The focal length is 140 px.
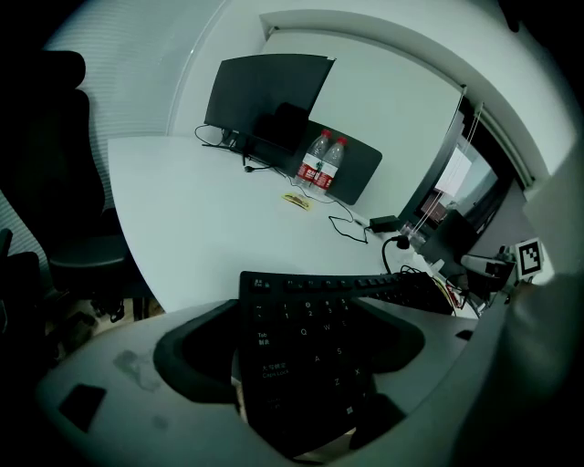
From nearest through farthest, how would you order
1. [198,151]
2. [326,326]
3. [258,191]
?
[326,326] < [258,191] < [198,151]

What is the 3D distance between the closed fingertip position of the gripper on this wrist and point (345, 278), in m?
0.051

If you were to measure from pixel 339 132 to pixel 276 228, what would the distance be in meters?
0.468

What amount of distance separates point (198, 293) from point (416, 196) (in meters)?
0.957

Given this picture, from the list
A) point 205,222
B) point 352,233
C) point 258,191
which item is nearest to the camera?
point 205,222

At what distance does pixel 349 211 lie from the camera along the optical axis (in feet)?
1.700

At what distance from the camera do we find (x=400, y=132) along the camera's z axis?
0.471m

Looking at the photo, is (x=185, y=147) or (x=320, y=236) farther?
(x=185, y=147)

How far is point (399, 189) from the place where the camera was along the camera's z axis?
575mm

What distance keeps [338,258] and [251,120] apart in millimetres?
574

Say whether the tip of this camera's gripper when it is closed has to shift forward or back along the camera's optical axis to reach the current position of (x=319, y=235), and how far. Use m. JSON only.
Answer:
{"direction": "forward", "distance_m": 0.139}

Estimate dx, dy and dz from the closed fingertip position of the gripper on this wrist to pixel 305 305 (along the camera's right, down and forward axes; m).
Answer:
(0.001, 0.005, -0.005)

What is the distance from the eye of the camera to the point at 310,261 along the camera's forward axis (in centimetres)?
17.9

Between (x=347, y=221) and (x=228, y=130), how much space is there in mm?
627

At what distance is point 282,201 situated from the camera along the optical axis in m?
0.311

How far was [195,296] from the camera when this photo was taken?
0.087 m

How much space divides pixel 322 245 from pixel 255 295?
0.148 metres

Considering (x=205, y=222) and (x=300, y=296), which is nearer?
(x=300, y=296)

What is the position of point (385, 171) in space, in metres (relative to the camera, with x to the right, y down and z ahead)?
(0.453, -0.309, 0.570)

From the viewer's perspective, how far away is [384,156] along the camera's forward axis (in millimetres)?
546

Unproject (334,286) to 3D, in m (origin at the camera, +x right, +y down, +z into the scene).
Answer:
(0.038, 0.050, 0.120)

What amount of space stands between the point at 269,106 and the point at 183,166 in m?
0.358

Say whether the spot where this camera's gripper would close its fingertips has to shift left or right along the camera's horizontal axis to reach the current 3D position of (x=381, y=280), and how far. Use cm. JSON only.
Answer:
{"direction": "right", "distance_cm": 9.7}

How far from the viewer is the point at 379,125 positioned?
0.497 m

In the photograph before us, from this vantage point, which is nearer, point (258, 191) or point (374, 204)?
point (258, 191)

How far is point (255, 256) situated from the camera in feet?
0.484

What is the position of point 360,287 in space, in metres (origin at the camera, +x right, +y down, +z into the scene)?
(0.070, 0.057, 0.130)
